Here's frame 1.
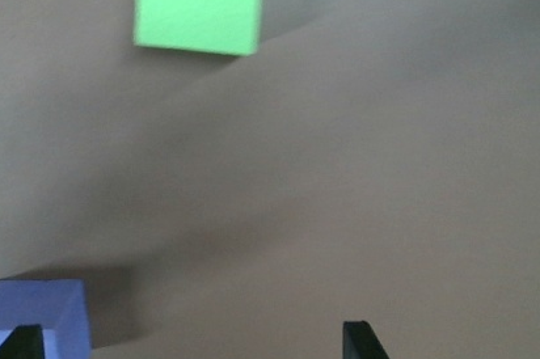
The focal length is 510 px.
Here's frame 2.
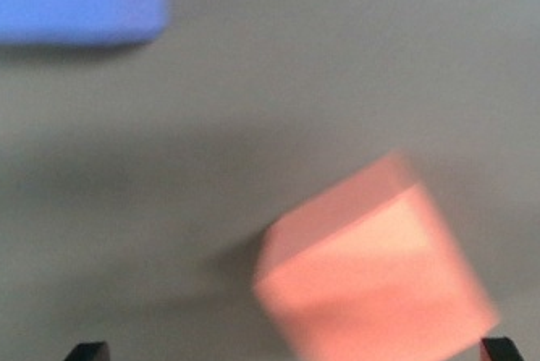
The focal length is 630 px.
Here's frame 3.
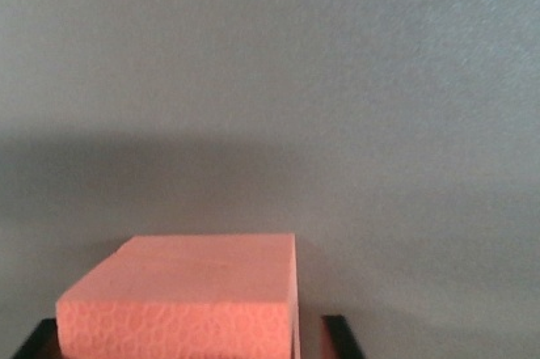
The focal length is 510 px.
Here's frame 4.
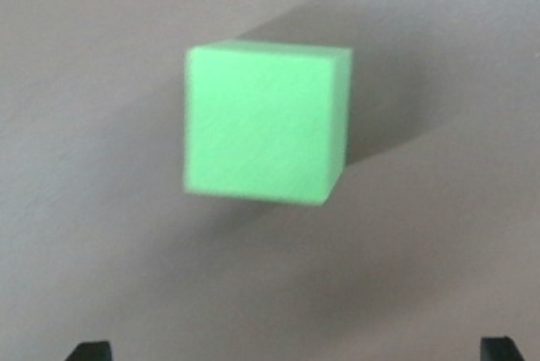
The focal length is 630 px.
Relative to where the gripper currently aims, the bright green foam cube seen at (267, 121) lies 1.8 cm left and 4.7 cm up.
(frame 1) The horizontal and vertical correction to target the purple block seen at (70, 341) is 8.8 cm left and 8.3 cm down.
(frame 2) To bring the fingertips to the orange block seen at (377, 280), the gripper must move 2.4 cm right, 0.1 cm up and 4.5 cm forward.
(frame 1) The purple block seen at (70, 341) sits 32.0 cm from the camera.
